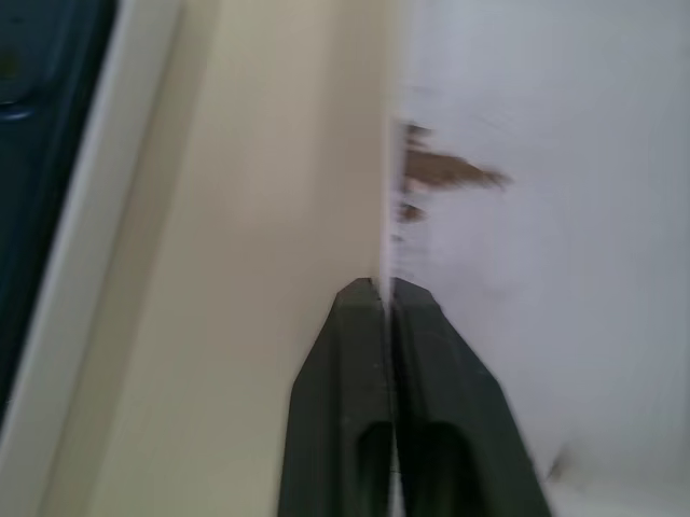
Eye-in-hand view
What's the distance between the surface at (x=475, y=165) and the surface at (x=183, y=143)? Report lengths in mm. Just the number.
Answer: 78
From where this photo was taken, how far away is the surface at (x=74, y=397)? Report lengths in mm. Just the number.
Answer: 107
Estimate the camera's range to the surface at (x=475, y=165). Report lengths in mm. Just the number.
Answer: 104
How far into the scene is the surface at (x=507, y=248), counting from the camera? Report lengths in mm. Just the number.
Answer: 102
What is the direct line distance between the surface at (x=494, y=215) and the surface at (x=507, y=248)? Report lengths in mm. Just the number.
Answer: 8
